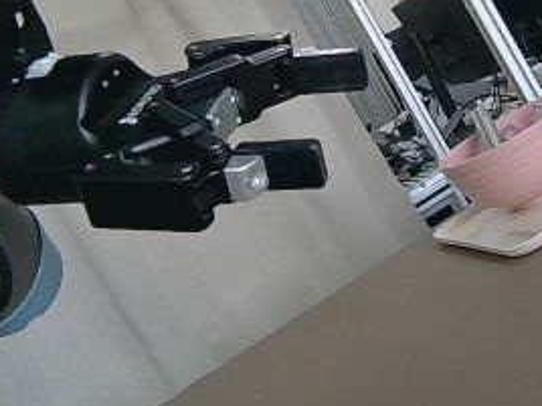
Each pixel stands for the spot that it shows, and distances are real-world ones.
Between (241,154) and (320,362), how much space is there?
65.3 centimetres

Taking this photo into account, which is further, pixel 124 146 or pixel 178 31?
pixel 178 31

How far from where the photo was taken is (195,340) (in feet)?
6.281

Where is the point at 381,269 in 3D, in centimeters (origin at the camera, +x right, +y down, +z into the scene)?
(15.4, 9.3, 131.7)

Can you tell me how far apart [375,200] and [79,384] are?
67.6cm

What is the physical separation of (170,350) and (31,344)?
263 millimetres

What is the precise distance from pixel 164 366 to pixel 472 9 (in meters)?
0.963

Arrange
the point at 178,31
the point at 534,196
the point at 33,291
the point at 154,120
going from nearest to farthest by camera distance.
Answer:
the point at 154,120 < the point at 33,291 < the point at 534,196 < the point at 178,31

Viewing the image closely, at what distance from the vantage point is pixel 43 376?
1900mm

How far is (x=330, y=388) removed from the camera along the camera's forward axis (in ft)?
3.196

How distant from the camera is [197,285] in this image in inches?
75.34

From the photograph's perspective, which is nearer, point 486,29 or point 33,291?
point 33,291

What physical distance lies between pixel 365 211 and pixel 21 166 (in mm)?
1514

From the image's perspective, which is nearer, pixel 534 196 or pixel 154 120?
pixel 154 120

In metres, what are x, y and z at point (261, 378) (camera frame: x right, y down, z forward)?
(-0.009, 0.208, 1.154)

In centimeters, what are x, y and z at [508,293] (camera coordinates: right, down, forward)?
(23.2, 8.9, 91.2)

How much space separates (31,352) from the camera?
189.8 cm

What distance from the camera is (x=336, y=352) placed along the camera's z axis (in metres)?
1.071

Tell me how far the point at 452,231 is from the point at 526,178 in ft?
0.561

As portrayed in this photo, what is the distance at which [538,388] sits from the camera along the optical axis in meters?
0.691

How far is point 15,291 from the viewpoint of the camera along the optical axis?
53.6cm

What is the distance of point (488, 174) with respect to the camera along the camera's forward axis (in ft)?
3.671

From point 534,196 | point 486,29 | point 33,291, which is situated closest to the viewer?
point 33,291
